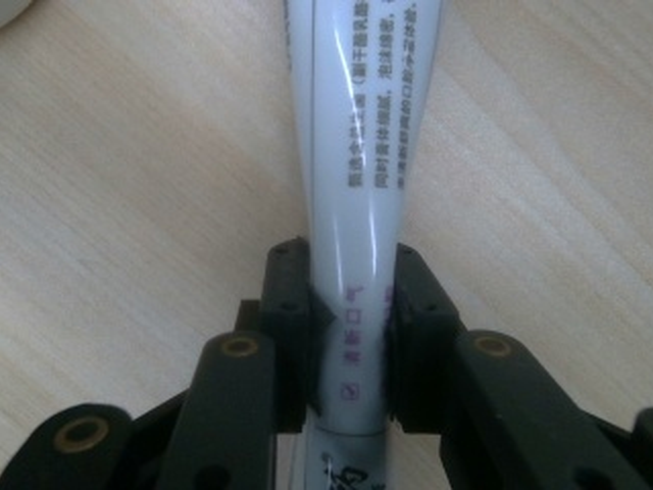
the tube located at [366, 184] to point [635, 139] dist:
8 cm
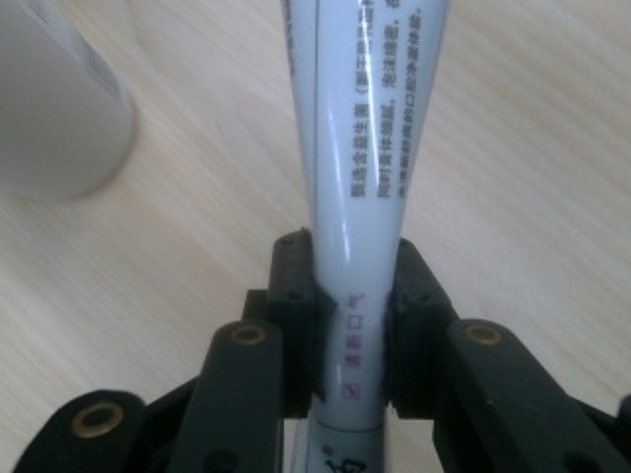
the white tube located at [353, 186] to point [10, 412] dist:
20 cm
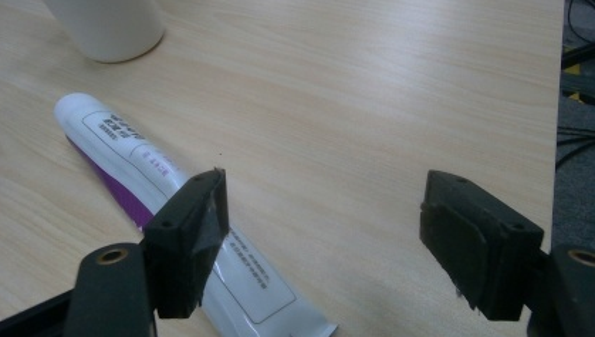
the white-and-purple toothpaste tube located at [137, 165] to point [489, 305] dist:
15 cm
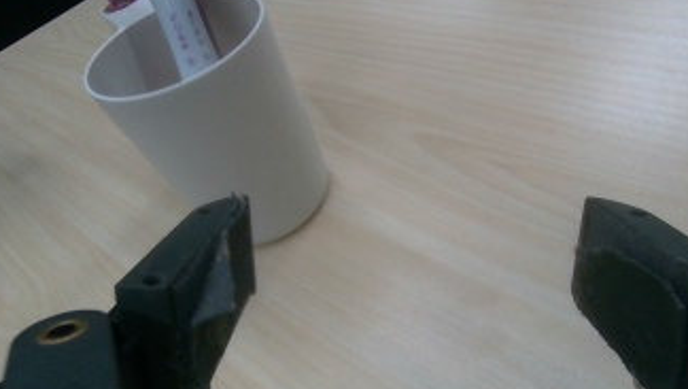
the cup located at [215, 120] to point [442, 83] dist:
15 cm
